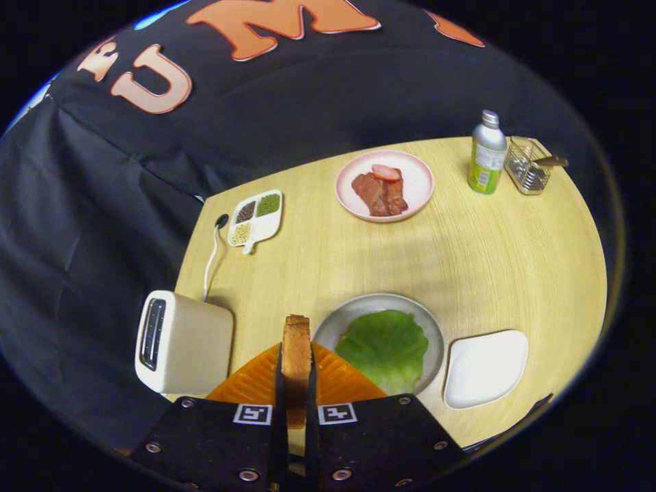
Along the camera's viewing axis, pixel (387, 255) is 37.2 cm out.
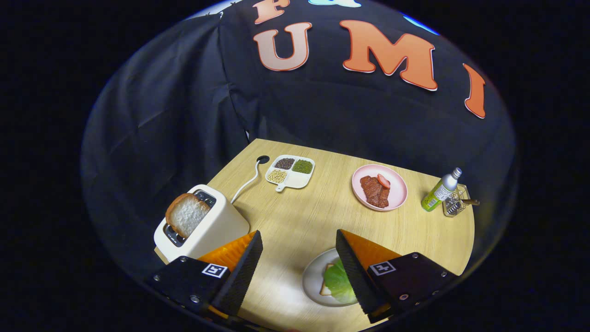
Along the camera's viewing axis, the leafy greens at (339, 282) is 21.9 cm out.
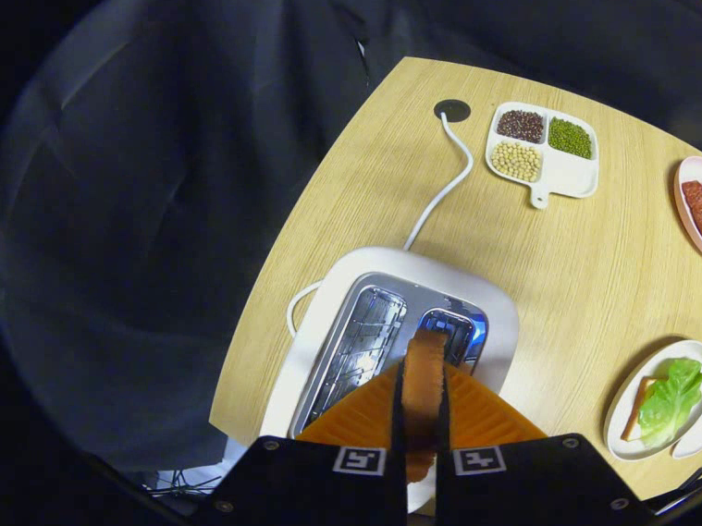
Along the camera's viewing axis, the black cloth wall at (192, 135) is 57.2 cm out.
